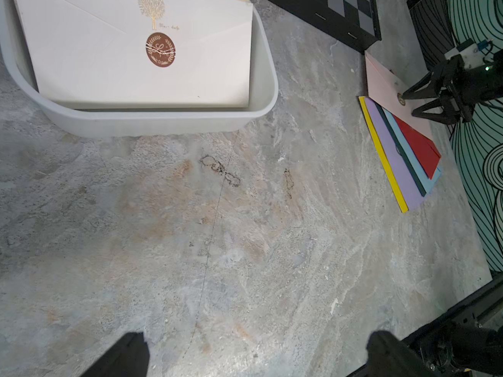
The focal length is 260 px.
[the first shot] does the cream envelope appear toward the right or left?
left
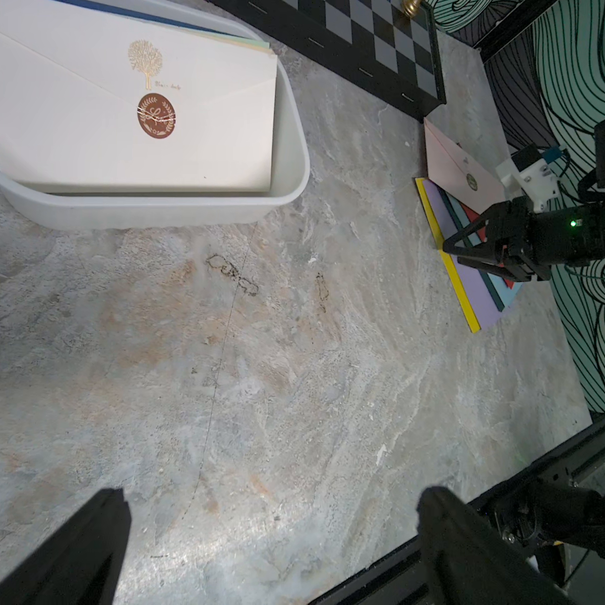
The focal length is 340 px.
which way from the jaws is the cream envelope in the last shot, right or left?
left
